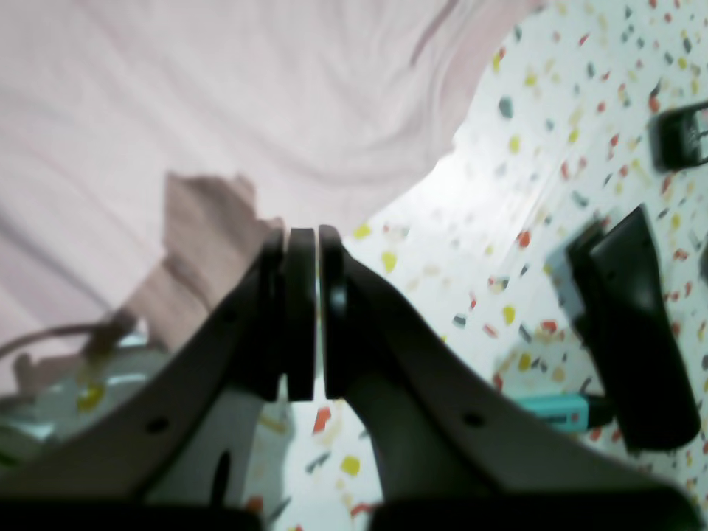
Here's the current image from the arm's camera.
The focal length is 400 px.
The surface at (703, 78): less than 6.2 inches from camera? (yes/no) Answer: no
Range to the surface at (228, 420) in inches? Answer: 2.7 inches
Find the distance between the surface at (436, 442) and the camera. (Unit: inches) Answer: 2.3 inches
Which object lies further away from the lens, the surface at (327, 23) or the surface at (175, 38)? Answer: the surface at (327, 23)
What depth does the camera see the surface at (379, 66) at in inches? Answer: 9.0 inches
What is the direct line distance between the surface at (417, 108) and the surface at (175, 38) in inches? Answer: 5.4 inches
what is distance of the surface at (417, 108) to the camera
(Unit: inches) Answer: 9.6 inches
